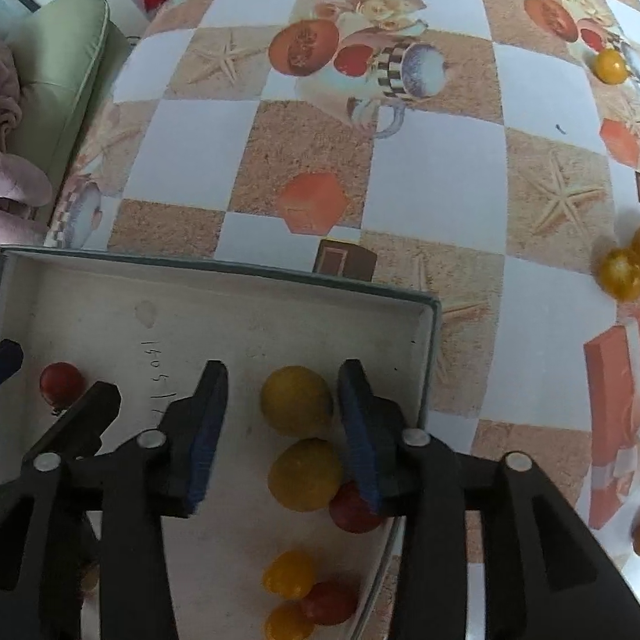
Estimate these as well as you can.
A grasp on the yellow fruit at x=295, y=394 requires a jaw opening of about 25 mm.
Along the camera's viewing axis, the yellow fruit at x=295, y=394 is 116 mm out.
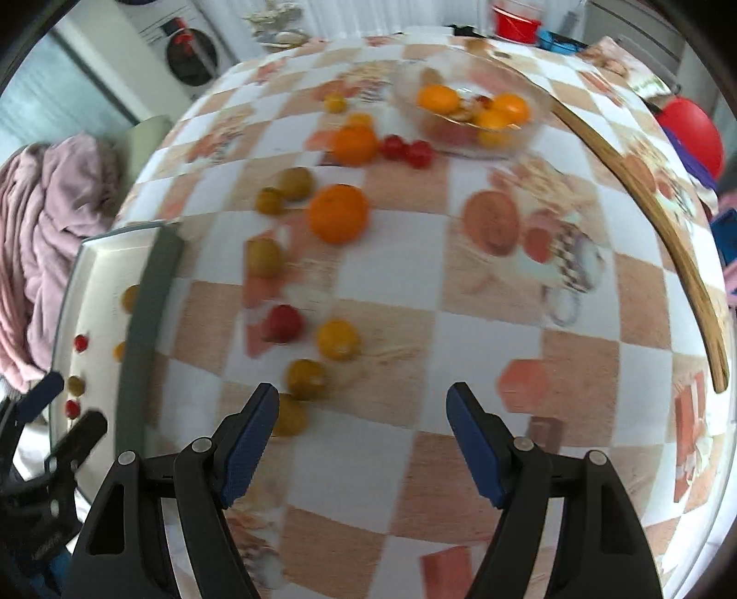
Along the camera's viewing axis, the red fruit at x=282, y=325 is 156 mm out.
